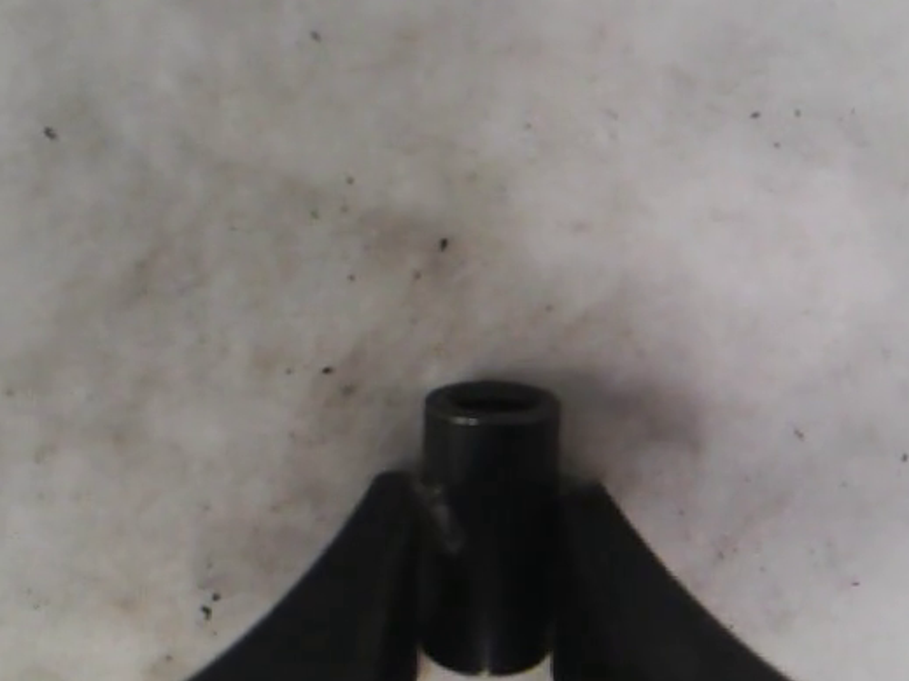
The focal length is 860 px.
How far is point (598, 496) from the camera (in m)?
0.107
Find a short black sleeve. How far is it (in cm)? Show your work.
Pixel: (491, 566)
Opposite edges: (489, 380), (489, 674)
Size in pixels = 674 - 380 = 294 px
Real size ~ 3.6 cm
Depth = focal length * real size / size in pixels = 860 * 3.6 / 294 = 10.5 cm
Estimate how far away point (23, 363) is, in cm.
11.6
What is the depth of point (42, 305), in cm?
11.5
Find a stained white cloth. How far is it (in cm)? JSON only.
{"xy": [260, 168], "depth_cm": 11.4}
